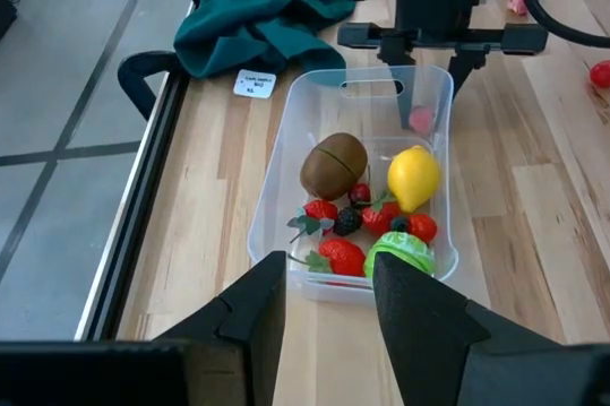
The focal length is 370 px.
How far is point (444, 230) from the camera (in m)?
0.283
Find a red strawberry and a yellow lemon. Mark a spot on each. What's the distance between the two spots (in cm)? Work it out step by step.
Red strawberry: at (422, 226), depth: about 29.1 cm
Yellow lemon: at (412, 175), depth: about 29.5 cm
Difference across the image: about 4.1 cm
Depth difference = 29.5 - 29.1 = 0.4 cm
Distance = sqrt(difference across the image^2 + depth difference^2) = sqrt(4.1^2 + 0.4^2) = 4.1 cm
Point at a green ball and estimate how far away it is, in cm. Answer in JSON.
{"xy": [400, 243], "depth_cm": 25.6}
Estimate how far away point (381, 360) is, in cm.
27.3
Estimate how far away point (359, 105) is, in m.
0.398
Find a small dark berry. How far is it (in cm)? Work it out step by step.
Pixel: (348, 224)
Edge pixels: (335, 233), (357, 212)
Size in the image = sqrt((357 - 335)^2 + (233 - 212)^2) = 30 px
Actual size: about 2.6 cm
Depth = focal length * actual size / size in the image = 370 * 2.6 / 30 = 32.1 cm
